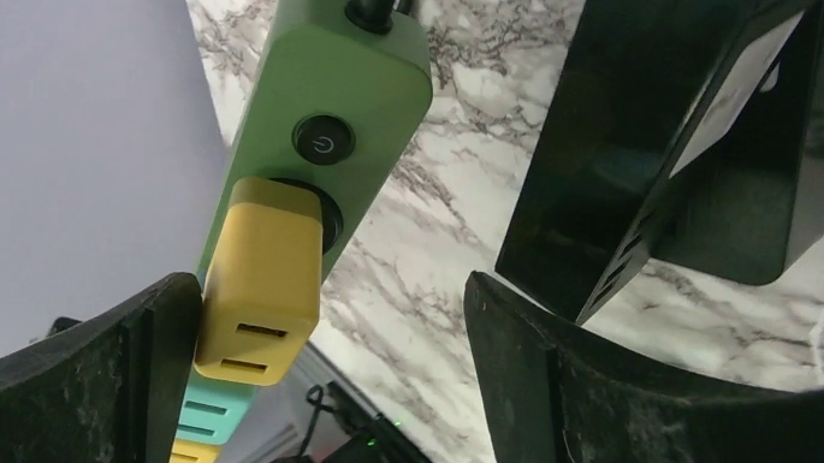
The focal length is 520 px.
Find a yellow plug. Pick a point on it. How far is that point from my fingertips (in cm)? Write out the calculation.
Where the fingertips would meet: at (330, 283), depth: about 14.9 cm
Yellow plug: at (262, 280), depth: about 12.2 cm
Forward = object depth - fingertip depth = 12.2 - 14.9 = -2.7 cm
Right of the fingertips: about -1.5 cm
Down from the fingertips: about -0.4 cm
Straight-line distance = sqrt(forward^2 + right^2 + down^2) = sqrt((-2.7)^2 + (-1.5)^2 + (-0.4)^2) = 3.1 cm
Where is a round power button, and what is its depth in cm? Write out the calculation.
Position in the image: (322, 136)
Edges: (294, 140), (353, 140)
Apparent size = 353 - 294 = 59 px
Real size: about 1.4 cm
Distance from the camera = focal length * real size / apparent size = 520 * 1.4 / 59 = 12.3 cm
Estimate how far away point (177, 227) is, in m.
0.645
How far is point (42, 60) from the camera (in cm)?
50.4
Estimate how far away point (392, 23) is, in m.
0.120
